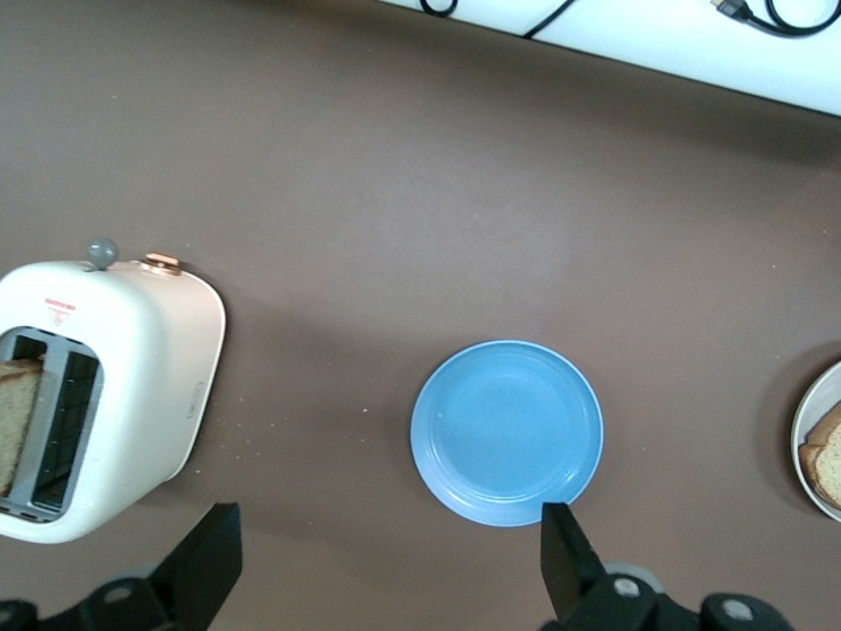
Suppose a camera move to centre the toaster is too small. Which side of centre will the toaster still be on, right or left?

left

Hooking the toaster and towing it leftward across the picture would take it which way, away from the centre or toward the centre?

away from the centre

